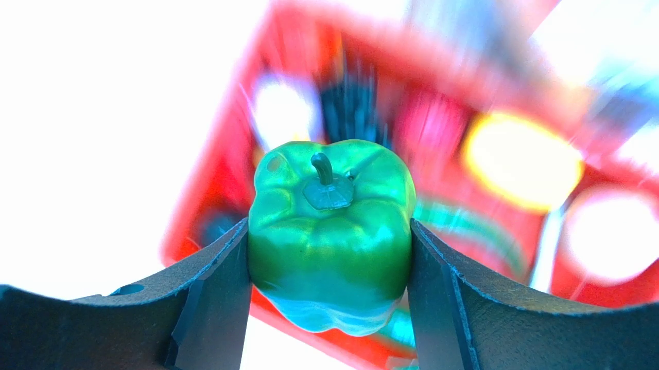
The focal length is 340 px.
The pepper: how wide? around 5.9 cm
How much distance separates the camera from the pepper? around 11.4 cm
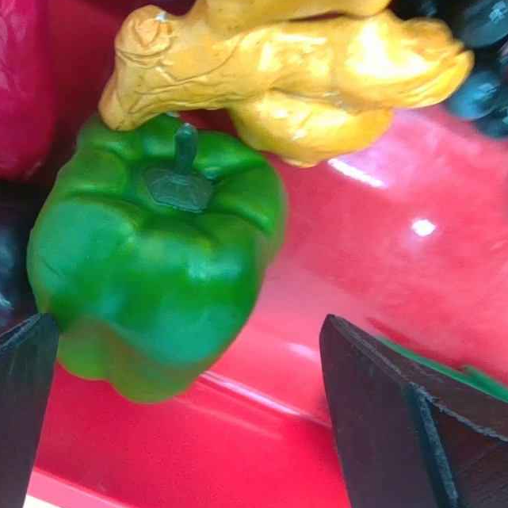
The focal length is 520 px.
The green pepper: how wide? around 6.2 cm
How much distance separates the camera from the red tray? around 19.8 cm
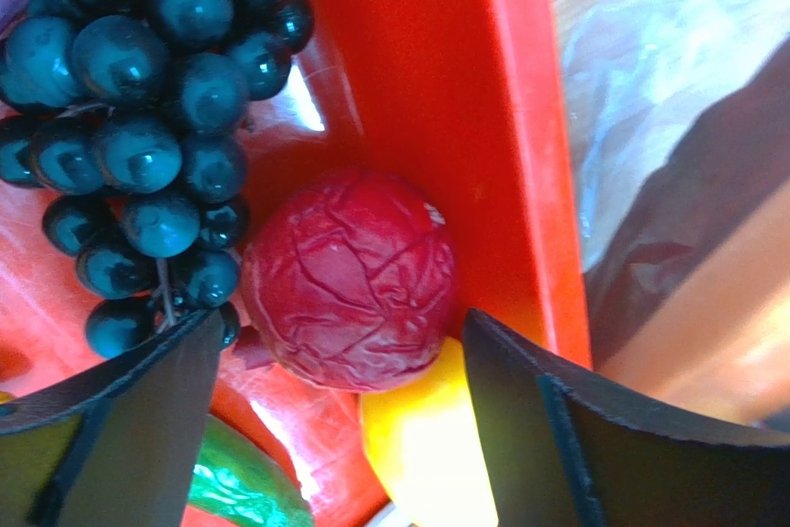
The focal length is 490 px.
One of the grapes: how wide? around 1.7 cm
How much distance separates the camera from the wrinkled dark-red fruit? around 12.5 cm
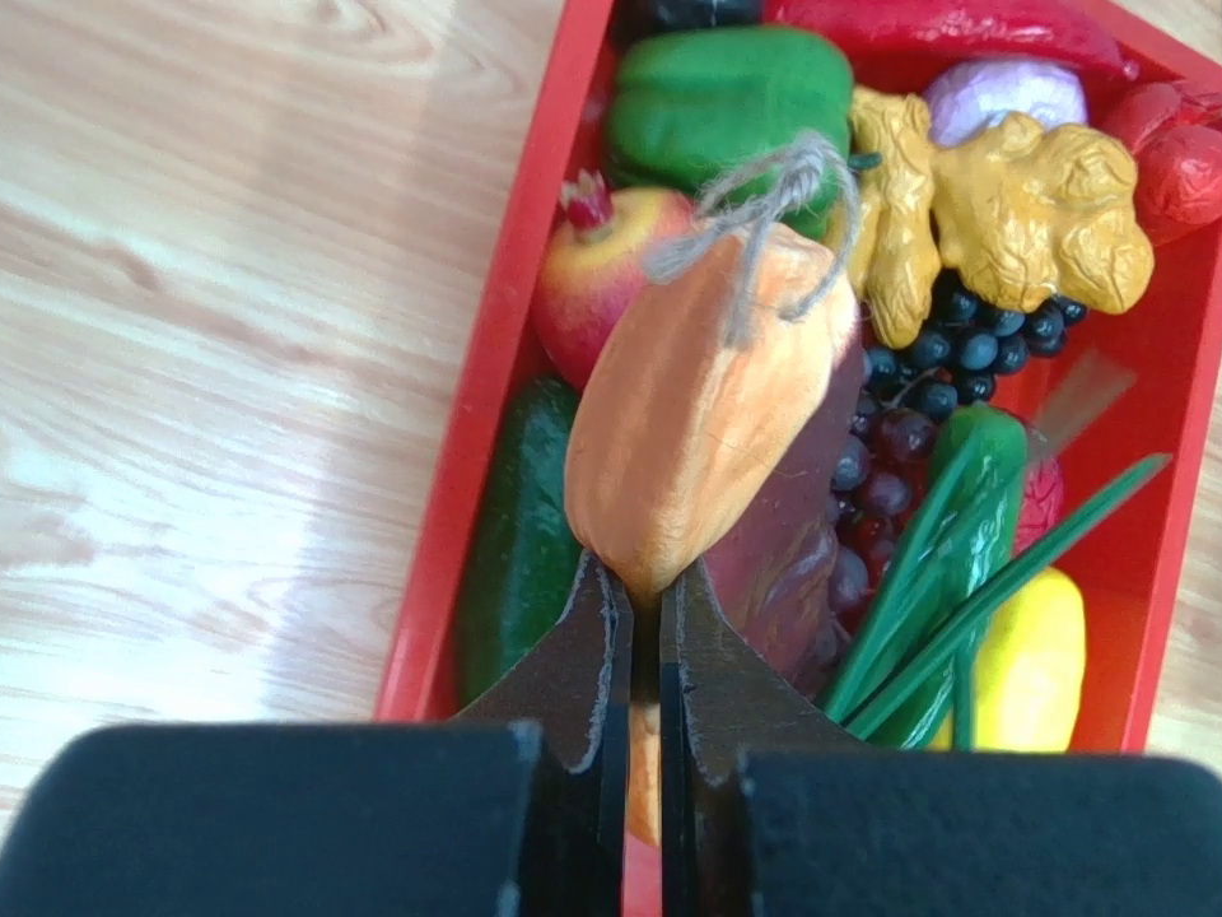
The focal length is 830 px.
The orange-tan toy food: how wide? around 3.1 cm
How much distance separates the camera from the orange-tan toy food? around 11.2 cm
